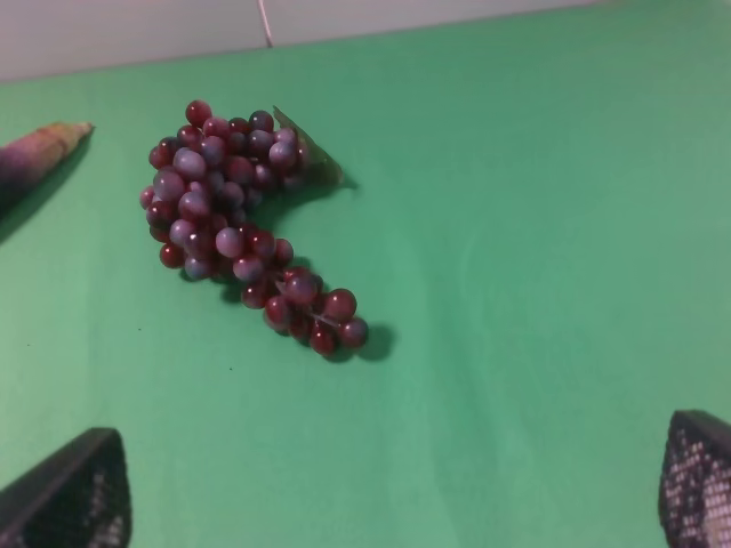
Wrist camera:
I'd like the distance from the camera to the grapes located at (234, 223). Reply in plain English.

Somewhere near 0.47 metres.

distance from the point at (703, 250) to the point at (326, 66)? Reply in plain English.

Roughly 0.35 metres.

Camera-to-point at (326, 66) range? Reply in plain English.

The point at (326, 66) sits about 0.62 metres away.

Say whether the point at (703, 250) sits closer to the lens than the point at (350, 456) does. Reply YES or NO.

NO

Which lies at a shorter distance from the camera: the point at (78, 329) or the point at (554, 70)? Reply in plain English.

the point at (78, 329)

I need the actual distance from the grapes located at (234, 223) to the point at (350, 456), not the on-screen one. Reply in plain English.

Straight line: 0.18 metres.

For this image, determine the depth of the point at (65, 292). Reply in plain English.

0.48 metres, roughly.

Can you estimate how far the point at (78, 329) is from the point at (554, 70)? Reply in plain English.

It comes to 0.43 metres.

